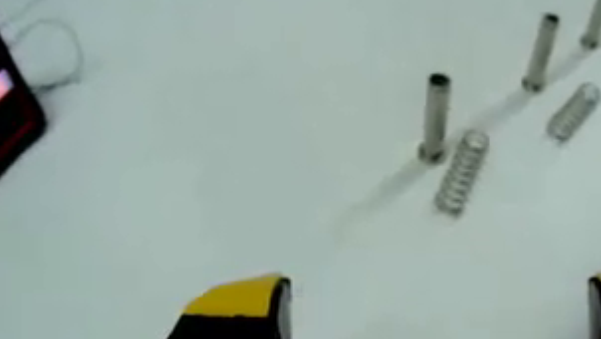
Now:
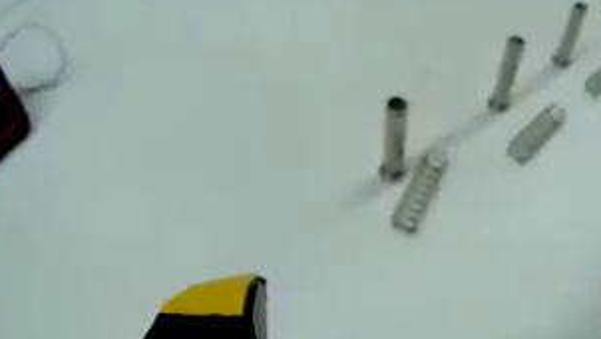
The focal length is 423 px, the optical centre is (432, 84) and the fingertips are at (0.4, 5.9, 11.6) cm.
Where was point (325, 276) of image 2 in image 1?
[363, 263]
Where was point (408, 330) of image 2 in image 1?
[454, 315]
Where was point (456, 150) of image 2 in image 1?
[494, 131]
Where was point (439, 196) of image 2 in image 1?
[481, 177]
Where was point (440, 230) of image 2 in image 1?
[482, 212]
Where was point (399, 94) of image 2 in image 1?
[439, 72]
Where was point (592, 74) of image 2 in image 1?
out of view
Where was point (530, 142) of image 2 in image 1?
[567, 122]
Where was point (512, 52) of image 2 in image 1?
[546, 31]
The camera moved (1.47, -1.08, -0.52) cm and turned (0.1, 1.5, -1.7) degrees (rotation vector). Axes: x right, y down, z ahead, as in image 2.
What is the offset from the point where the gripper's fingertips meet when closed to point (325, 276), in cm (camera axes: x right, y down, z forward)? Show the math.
In image 1: (363, 263)
Lens distortion: too large to triangulate
Estimated depth: about 19.6 cm
Right of the camera: about -5.5 cm
Down from the camera: about 9.8 cm
From the fingertips = (right, down, depth) - fingertips = (-5.5, 9.8, 19.6) - (0.4, 5.9, 11.6) = (-5.9, 3.9, 8.0) cm
Between the fingers? no
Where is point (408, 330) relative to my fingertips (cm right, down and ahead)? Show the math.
In image 1: (454, 315)
Lens distortion: too large to triangulate
Estimated depth: about 18.0 cm
Right of the camera: about -1.2 cm
Down from the camera: about 11.9 cm
From the fingertips = (right, down, depth) - fingertips = (-1.2, 11.9, 18.0) - (0.4, 5.9, 11.6) = (-1.6, 6.0, 6.4) cm
Between the fingers? no
